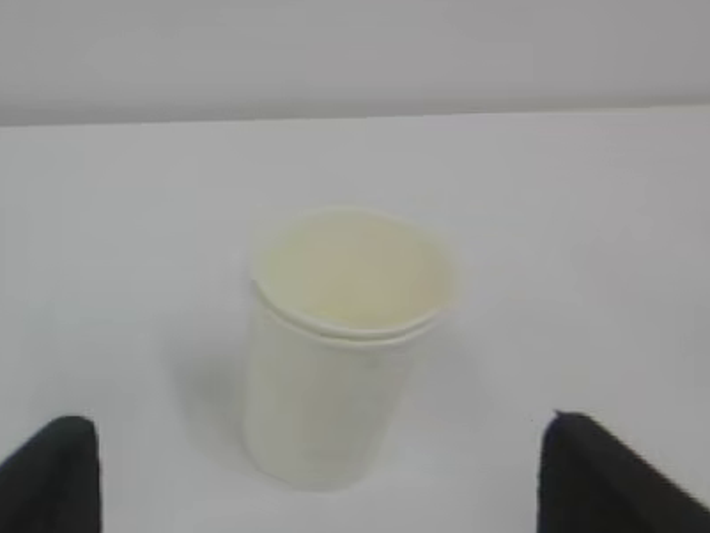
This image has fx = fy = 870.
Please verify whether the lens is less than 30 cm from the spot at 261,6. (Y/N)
N.
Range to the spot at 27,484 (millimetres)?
Around 94 mm.
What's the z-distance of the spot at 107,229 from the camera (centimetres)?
Around 42.3 cm.
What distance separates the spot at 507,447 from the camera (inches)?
Around 13.9 in.
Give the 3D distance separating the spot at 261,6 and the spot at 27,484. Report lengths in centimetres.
Around 46.9 cm.
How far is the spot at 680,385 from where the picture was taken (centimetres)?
Around 40.5 cm.
